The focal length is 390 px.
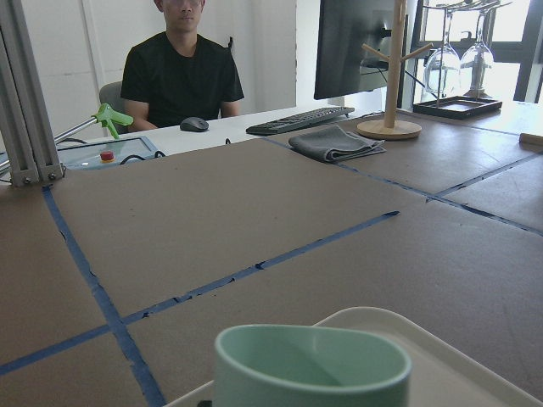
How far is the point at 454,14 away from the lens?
0.95 meters

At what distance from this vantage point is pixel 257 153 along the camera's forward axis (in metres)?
0.70

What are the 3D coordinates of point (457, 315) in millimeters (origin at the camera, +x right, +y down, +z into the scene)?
(139, 82, 295)

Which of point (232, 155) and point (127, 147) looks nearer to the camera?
point (232, 155)

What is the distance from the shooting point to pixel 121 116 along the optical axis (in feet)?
4.07

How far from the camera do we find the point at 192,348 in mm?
270

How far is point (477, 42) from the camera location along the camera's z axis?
1.07 meters

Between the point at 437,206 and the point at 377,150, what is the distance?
0.23 meters

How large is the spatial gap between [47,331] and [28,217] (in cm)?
23.8

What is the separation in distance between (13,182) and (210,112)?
1.26 meters

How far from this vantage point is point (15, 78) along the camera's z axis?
20.32 inches

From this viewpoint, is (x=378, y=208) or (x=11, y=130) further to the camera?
(x=11, y=130)

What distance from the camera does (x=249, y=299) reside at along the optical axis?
1.044 ft

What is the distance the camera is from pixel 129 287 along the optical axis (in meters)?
0.34

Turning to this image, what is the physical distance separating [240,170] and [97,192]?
20.9 centimetres

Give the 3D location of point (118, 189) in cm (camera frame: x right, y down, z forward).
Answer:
(-21.6, -2.3, 55.5)

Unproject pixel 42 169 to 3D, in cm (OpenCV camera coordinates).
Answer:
(-33.0, -5.3, 56.7)

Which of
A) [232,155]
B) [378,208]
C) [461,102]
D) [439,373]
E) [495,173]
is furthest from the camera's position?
[461,102]

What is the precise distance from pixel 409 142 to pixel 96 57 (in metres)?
2.23

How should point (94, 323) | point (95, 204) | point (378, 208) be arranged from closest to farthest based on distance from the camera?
point (94, 323), point (378, 208), point (95, 204)

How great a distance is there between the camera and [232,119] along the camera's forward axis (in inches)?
60.24

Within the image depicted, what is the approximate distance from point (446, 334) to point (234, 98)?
165.2 centimetres
